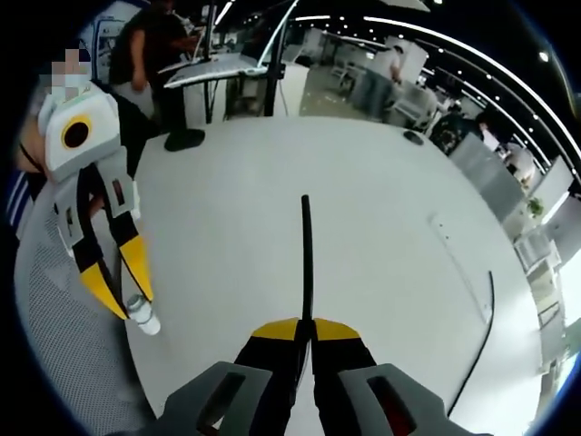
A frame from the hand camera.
The actual distance between pixel (221,161) and pixel (356,282) is close to 31.9 cm.
Pixel (328,180) lies at roughly 36.1 cm from the camera.
From where the picture was taken, pixel (242,179) is about 31.8 cm away.
Looking through the camera, pixel (221,161) is about 33.8 cm away.
The distance from the camera to pixel (173,262) is 21.0 cm.
Along the optical axis, pixel (382,108) is offset behind pixel (356,282) by 233.0 cm.
Pixel (211,328) sits 17.7 cm from the camera.
The vector from pixel (173,262) to pixel (382,108) has a length of 348.3 cm.
